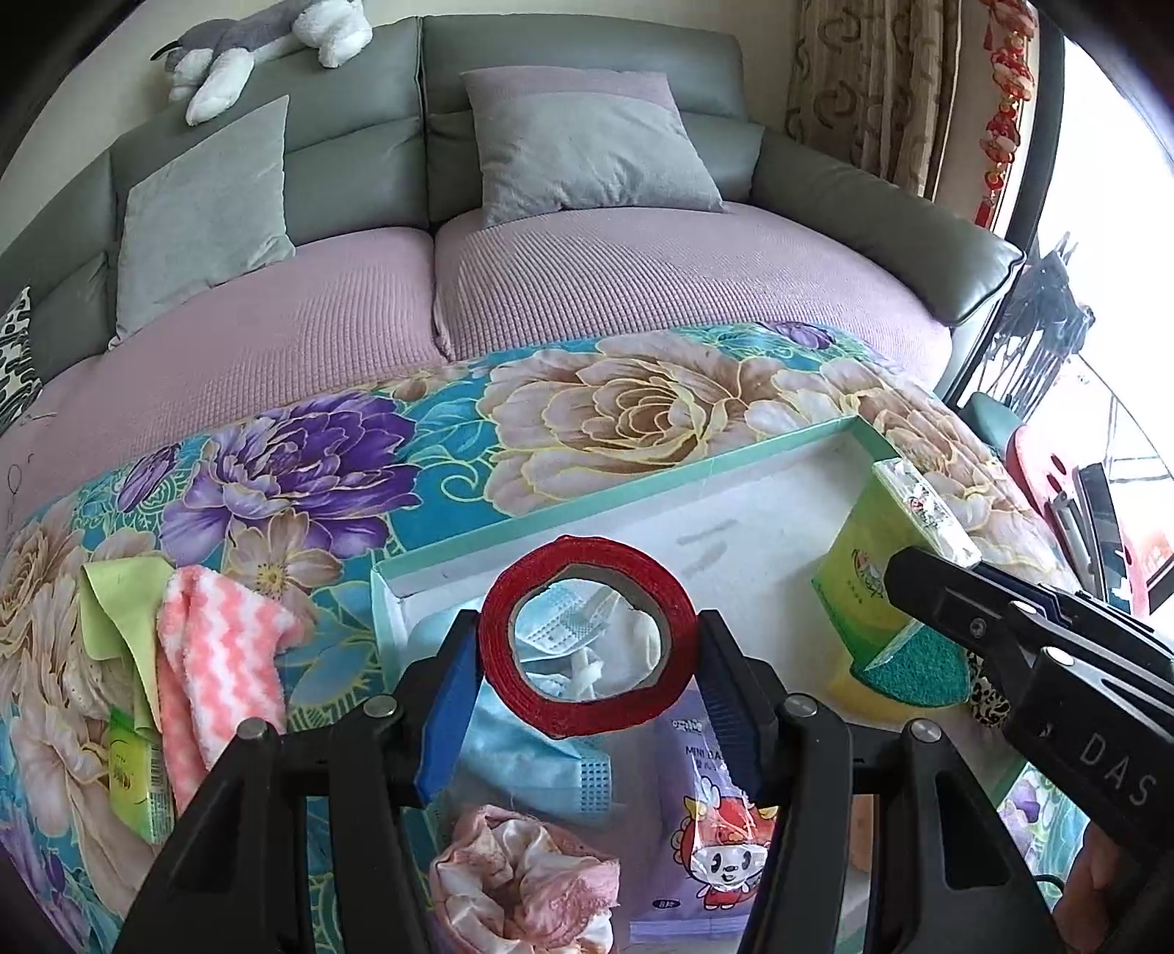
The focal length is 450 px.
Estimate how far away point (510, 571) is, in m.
0.115
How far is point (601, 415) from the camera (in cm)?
28.1
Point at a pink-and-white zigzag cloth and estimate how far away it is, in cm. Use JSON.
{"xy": [221, 634], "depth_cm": 13.5}
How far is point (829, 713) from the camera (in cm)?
7.0
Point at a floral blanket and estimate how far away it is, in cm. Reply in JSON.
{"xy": [291, 498], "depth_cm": 23.2}
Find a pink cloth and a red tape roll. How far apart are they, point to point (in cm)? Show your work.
Pink cloth: at (544, 279), depth ≈ 42.5 cm
Red tape roll: at (629, 571), depth ≈ 11.7 cm
Gap across the image ≈ 25.6 cm
Depth gap = 42.5 − 11.7 = 30.8 cm
Straight-line distance = √(gap across the image² + depth gap²) = √(25.6² + 30.8²) = 40.0 cm
